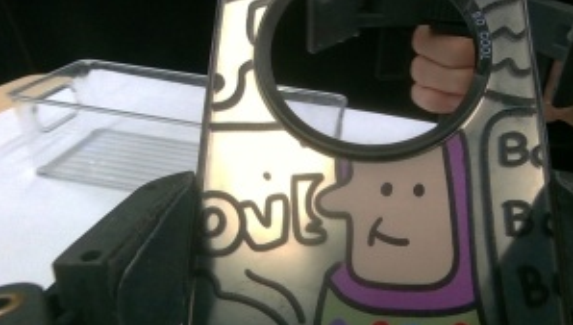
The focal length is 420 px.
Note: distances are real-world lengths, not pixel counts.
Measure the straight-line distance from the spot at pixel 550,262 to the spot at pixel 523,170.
Approximately 0.7 inches
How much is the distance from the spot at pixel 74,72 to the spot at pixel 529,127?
Approximately 15.9 inches
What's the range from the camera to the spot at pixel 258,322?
Approximately 3.1 inches
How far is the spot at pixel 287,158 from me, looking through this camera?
Approximately 3.3 inches
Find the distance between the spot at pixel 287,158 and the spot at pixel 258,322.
Approximately 1.2 inches
